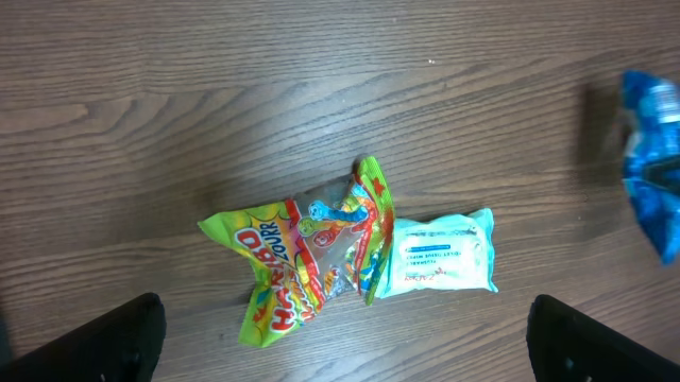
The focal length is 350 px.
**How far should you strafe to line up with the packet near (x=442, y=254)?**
right: 9.8 centimetres

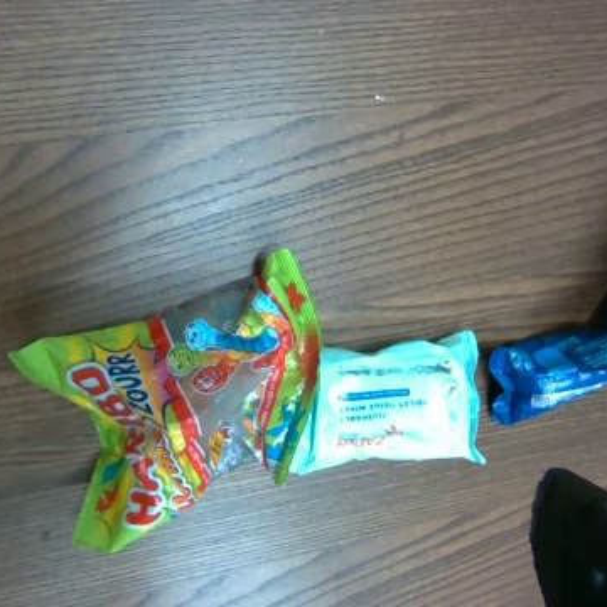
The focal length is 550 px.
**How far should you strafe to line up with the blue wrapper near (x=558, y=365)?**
right: 20.6 centimetres

